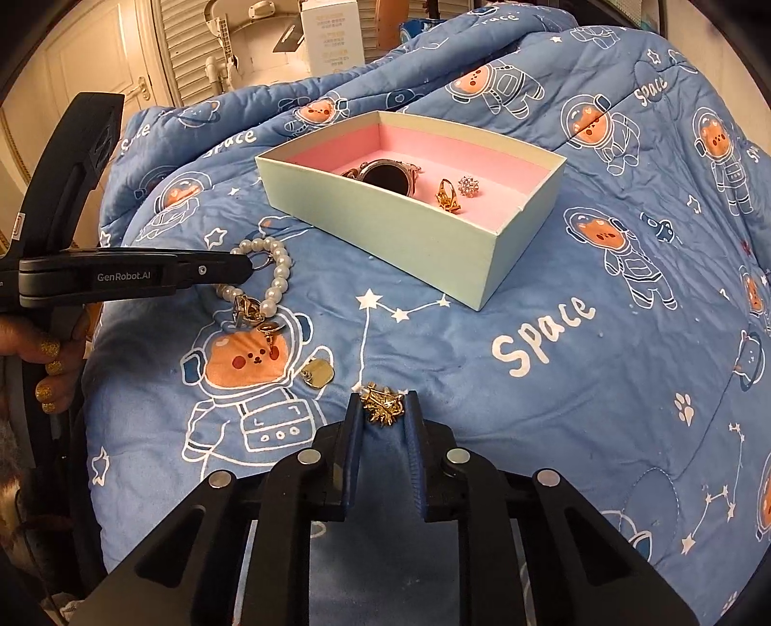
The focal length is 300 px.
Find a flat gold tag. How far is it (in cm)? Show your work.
Location: (318, 372)
Endpoints: (304, 381), (330, 363)
Size in the image = √((330 - 304)² + (381 - 363)²) = 32 px
Real size ≈ 1.5 cm
Depth = focal length · real size / size in the image = 300 · 1.5 / 32 = 14.1 cm
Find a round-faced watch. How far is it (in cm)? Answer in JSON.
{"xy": [388, 176], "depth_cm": 18.6}
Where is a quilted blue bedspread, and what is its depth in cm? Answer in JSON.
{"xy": [554, 385], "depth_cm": 11.8}
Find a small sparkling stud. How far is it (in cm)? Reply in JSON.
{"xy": [468, 185], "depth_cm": 21.1}
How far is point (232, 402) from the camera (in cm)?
12.1
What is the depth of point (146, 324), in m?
0.149
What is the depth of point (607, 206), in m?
0.211
